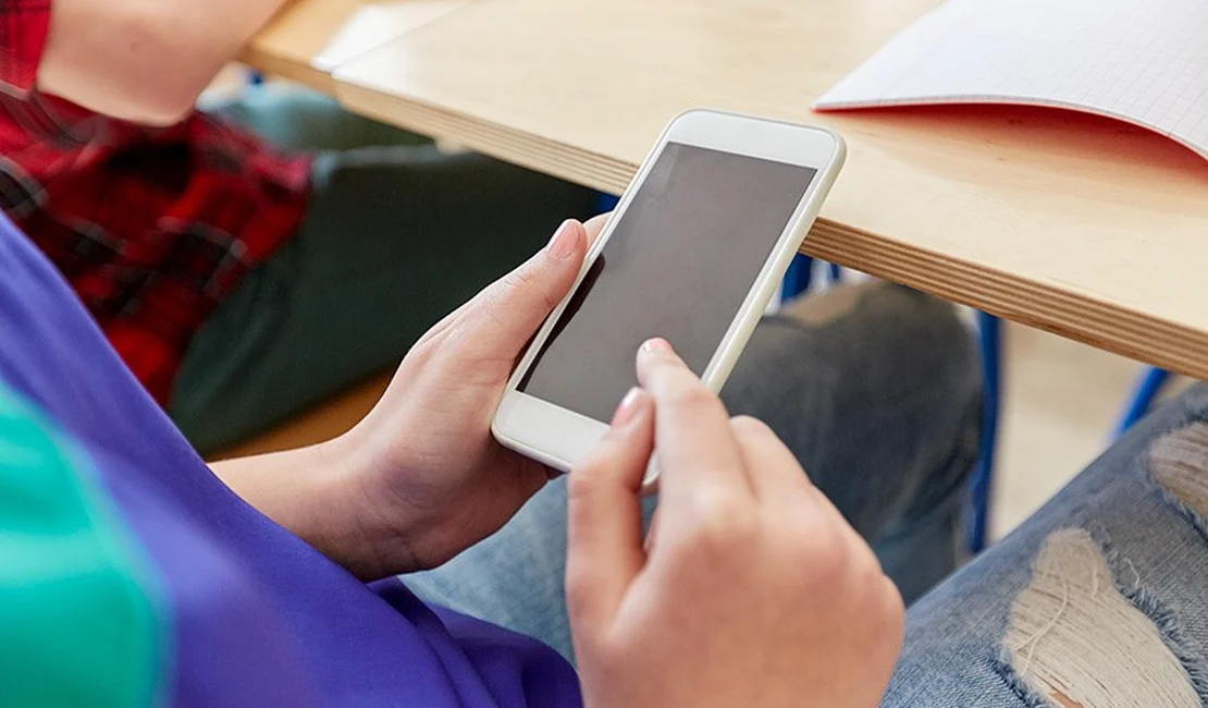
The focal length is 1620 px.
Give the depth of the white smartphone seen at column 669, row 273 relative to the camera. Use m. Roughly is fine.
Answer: The white smartphone seen at column 669, row 273 sits about 0.53 m away.
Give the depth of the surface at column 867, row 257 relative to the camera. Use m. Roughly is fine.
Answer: The surface at column 867, row 257 sits about 0.52 m away.
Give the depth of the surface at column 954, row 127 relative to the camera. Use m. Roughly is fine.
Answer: The surface at column 954, row 127 sits about 0.55 m away.
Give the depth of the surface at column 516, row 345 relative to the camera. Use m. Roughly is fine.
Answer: The surface at column 516, row 345 sits about 0.54 m away.
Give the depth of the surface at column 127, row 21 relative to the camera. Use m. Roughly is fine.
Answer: The surface at column 127, row 21 sits about 0.64 m away.
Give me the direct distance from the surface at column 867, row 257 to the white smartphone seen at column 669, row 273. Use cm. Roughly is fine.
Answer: Best guess: 6 cm.
